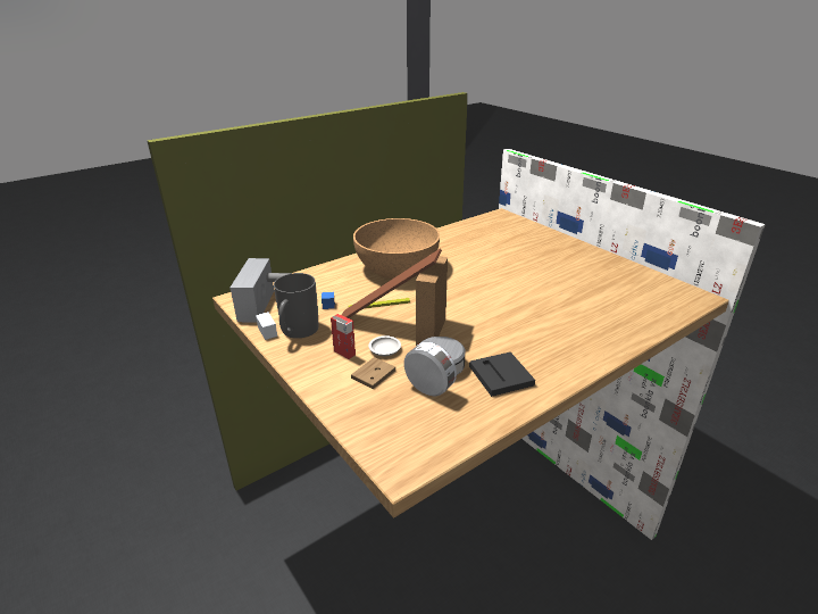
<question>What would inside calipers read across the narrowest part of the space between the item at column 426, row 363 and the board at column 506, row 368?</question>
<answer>5.5cm</answer>
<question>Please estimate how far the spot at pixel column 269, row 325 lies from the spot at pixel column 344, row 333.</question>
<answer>16.5cm</answer>
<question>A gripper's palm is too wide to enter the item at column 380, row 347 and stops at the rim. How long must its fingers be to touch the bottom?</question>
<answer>0.8cm</answer>
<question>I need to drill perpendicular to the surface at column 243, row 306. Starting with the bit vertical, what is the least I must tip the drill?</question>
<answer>90 degrees</answer>
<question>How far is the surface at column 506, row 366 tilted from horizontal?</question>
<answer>0 degrees</answer>
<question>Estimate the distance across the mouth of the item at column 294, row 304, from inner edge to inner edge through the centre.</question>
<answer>7.3cm</answer>
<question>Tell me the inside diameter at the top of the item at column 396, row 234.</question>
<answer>18.7cm</answer>
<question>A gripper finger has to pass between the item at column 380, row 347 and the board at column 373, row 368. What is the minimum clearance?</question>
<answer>0.8cm</answer>
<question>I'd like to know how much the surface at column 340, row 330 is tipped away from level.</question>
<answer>89 degrees</answer>
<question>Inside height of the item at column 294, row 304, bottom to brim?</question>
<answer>9.9cm</answer>
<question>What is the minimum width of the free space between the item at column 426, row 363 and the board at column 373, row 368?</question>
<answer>4.1cm</answer>
